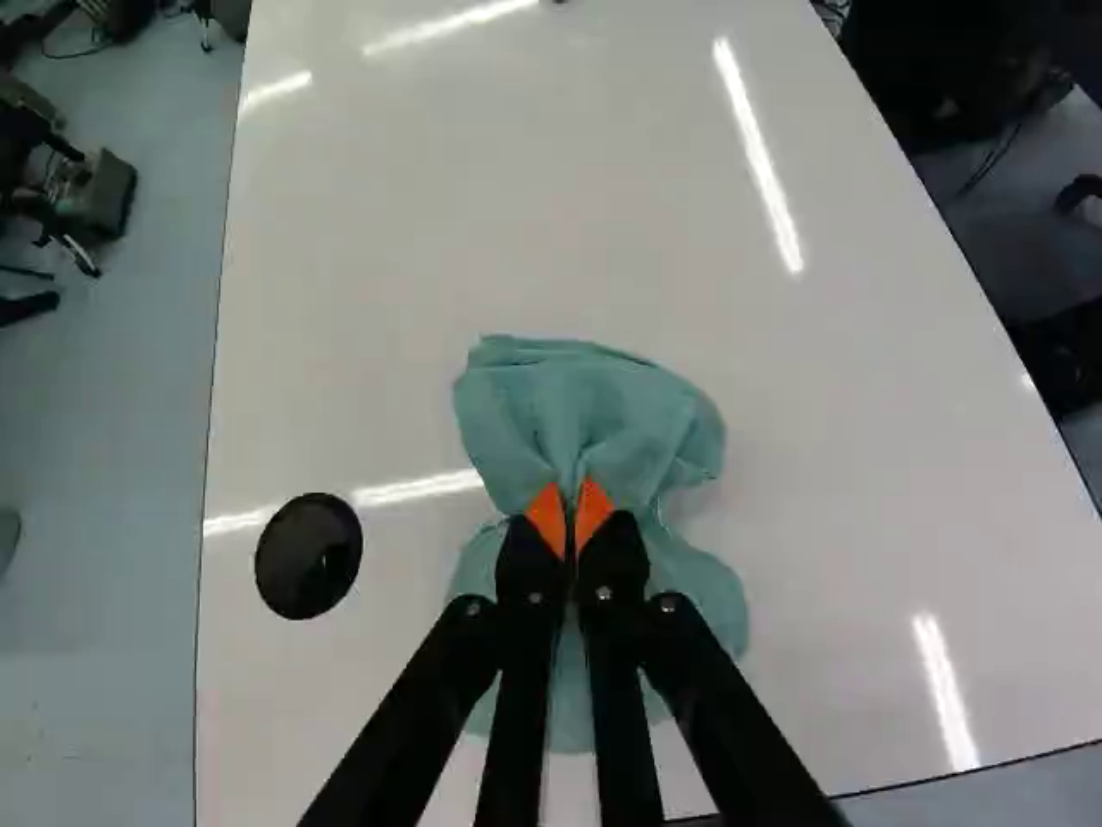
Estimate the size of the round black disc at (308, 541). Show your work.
Physical size ≈ 8.4 cm
Edges: (308, 493), (308, 619)
Size in pixels = 619 - 493 = 126 px
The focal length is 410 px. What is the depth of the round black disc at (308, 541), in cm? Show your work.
Depth = focal length × physical size / size in pixels = 410 × 8.4 / 126 = 27.3 cm
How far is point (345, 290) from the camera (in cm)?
34.1
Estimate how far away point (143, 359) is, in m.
1.44
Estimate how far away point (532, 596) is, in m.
0.12
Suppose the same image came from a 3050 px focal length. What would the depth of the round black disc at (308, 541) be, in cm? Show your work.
Depth = focal length × physical size / size in pixels = 3050 × 8.4 / 126 = 203.3 cm
